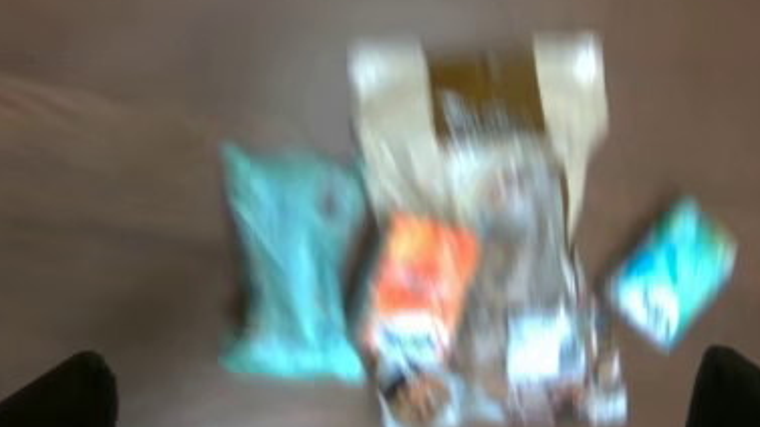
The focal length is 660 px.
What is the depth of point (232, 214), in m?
0.38
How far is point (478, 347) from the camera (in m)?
0.38
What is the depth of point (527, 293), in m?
0.39
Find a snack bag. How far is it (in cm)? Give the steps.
Pixel: (295, 194)
Edges: (294, 154), (294, 377)
Apparent size = 377 − 154 = 223 px
True size ≈ 12.5 cm
Distance = focal length × true size ÷ apparent size = 660 × 12.5 ÷ 223 = 37.0 cm
